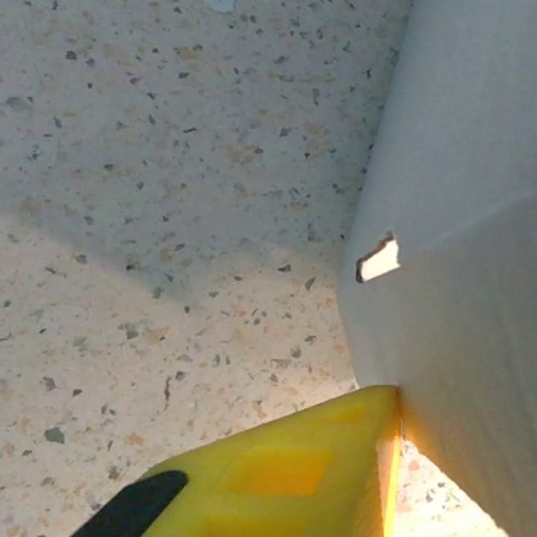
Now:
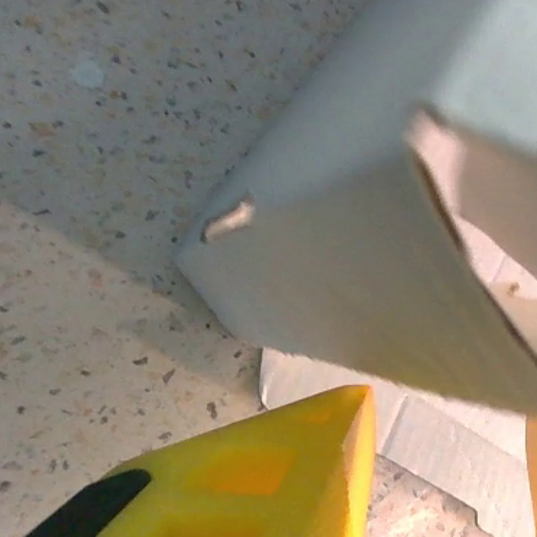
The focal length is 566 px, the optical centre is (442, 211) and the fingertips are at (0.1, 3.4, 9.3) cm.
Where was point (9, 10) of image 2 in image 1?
out of view
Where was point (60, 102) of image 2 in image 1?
[198, 26]
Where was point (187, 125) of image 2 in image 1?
[312, 45]
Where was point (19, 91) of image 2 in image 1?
[163, 19]
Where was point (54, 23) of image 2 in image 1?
out of view
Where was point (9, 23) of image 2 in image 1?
out of view
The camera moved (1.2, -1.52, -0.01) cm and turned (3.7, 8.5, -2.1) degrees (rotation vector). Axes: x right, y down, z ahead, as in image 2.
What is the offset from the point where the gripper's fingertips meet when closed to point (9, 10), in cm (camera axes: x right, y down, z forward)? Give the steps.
In image 1: out of view, so can't triangulate
Depth: about 14.2 cm
Right of the camera = (x - centre x) * depth / focal length = (9 - 442) * 14.2 / 566 = -10.9 cm
Down from the camera = (y - centre y) * depth / focal length = (10 - 211) * 14.2 / 566 = -5.0 cm
Offset = (right, down, depth) - fingertips = (-10.9, -5.0, 14.2) - (0.1, 3.4, 9.3) = (-11.0, -8.4, 4.9) cm
Would closing now pinch that exact spot? no
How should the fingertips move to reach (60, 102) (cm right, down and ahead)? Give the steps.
In image 1: (198, 26)
Lens distortion: small
Corrected for the turn = (198, 26) rotated by (-3.7, -8.5, 2.1) degrees = (104, 42)
Disparity in y = 42 - 102 = -60 px
Pixels from centre = 42 - 211 = -169 px
Depth = (focal length * move down - pixels from centre * move ahead) / disparity = (566 * (-1.52) - (-169) * (-0.01)) / (-60) = (-860.32 - 1.69) / (-60) = -862.01 / (-60) = 14.4 cm
Right of the camera: about -9.9 cm
Down from the camera: about -2.8 cm
Offset = (right, down, depth) - fingertips = (-9.9, -2.8, 14.4) - (0.1, 3.4, 9.3) = (-10.0, -6.2, 5.1) cm
Would closing now pinch that exact spot? no
